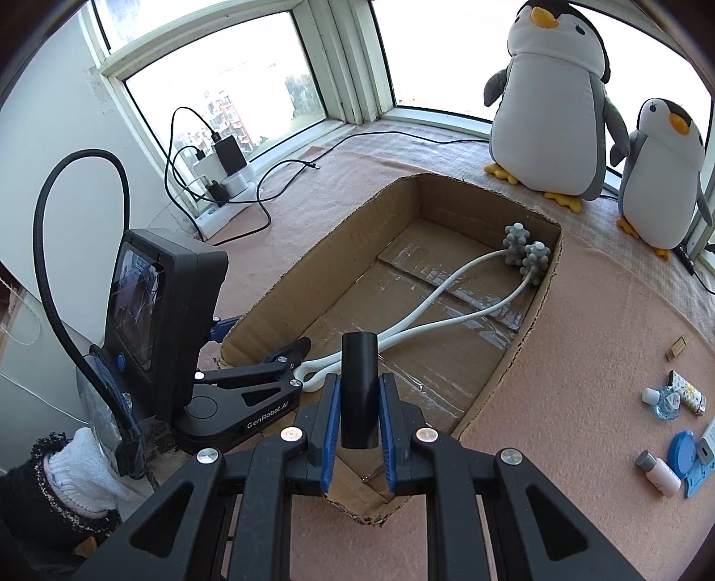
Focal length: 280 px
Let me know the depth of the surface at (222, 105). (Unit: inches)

14.3 inches.

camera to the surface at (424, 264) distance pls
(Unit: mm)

261 millimetres.

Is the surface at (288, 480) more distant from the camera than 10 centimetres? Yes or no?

No.

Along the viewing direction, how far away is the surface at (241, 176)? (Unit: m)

0.393 metres.

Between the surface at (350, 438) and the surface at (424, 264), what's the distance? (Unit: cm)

19.3 centimetres.

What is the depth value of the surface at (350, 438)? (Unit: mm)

109 millimetres.

